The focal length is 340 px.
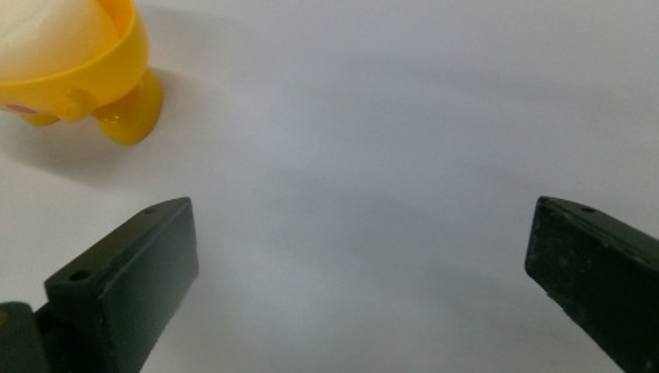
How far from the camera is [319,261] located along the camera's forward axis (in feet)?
0.47

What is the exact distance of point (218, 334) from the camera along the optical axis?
13.6 cm

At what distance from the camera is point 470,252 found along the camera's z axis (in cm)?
13.6

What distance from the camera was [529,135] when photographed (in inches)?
5.98

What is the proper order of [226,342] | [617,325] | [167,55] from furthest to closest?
1. [167,55]
2. [226,342]
3. [617,325]

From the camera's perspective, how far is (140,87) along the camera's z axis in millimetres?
168

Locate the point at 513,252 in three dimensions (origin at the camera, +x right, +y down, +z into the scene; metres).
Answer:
(0.074, 0.026, 0.134)

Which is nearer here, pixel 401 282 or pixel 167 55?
pixel 401 282

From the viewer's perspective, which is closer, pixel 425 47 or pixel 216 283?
pixel 216 283

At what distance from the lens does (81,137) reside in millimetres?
186

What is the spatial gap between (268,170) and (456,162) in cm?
8.7

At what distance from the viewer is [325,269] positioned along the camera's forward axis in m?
0.14

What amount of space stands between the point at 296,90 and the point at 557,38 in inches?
5.36

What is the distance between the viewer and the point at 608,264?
6.7cm

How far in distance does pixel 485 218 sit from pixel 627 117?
0.266 feet

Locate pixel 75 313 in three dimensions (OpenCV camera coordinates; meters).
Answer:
(-0.041, 0.021, 0.055)

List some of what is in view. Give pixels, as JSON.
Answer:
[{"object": "bowl", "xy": [73, 66]}]

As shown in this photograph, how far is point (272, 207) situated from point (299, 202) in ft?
0.04
